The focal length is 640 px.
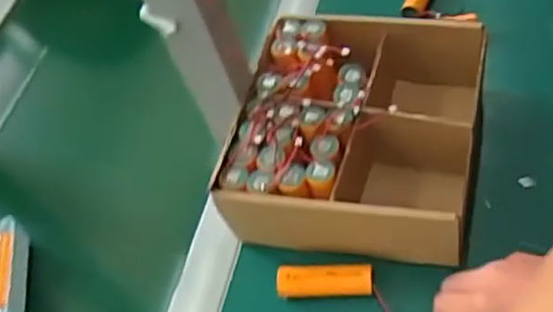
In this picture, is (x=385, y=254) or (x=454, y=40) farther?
(x=454, y=40)

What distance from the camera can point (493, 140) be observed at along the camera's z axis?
52.5 cm

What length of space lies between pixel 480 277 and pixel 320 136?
0.16 m

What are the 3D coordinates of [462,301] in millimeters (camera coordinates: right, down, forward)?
(120, 94, 395)

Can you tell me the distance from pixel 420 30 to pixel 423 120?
0.10 meters

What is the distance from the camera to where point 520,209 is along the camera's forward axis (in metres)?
0.49

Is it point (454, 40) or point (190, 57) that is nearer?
point (190, 57)

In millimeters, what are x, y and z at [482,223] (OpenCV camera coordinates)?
(166, 54, 493)

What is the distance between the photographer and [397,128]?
489 millimetres

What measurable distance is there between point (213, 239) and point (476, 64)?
272 mm

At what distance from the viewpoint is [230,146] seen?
50.2cm

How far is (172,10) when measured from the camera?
45.5 cm

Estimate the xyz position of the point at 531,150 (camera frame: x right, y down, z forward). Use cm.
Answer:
(21.8, -0.5, 52.1)

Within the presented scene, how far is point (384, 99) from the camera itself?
0.61 m

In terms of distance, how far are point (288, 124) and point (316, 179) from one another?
61 millimetres

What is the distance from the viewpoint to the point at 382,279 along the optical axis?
47.5cm

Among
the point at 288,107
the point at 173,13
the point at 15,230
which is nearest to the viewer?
the point at 173,13

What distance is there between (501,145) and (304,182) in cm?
18.4

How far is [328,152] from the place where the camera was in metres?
0.47

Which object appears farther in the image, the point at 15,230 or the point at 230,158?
the point at 15,230

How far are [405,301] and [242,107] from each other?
197 mm

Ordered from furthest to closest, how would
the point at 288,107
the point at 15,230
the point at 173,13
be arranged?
the point at 15,230 > the point at 288,107 > the point at 173,13

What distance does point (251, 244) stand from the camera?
513mm
